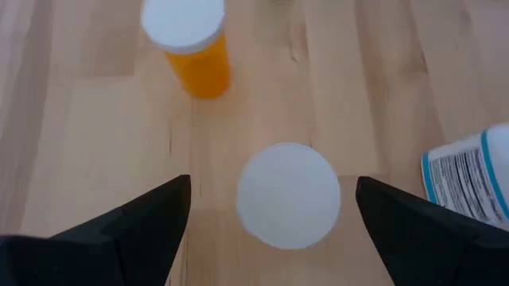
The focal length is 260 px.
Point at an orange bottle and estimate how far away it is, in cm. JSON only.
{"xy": [195, 49], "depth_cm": 13.4}
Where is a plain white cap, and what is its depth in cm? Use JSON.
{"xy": [288, 195], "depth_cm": 10.8}
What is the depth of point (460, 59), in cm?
20.2
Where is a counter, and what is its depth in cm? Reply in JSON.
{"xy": [96, 135], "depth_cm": 18.6}
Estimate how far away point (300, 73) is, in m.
0.199
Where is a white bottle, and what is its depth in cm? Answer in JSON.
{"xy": [473, 179], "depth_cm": 13.5}
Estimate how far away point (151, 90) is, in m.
0.196
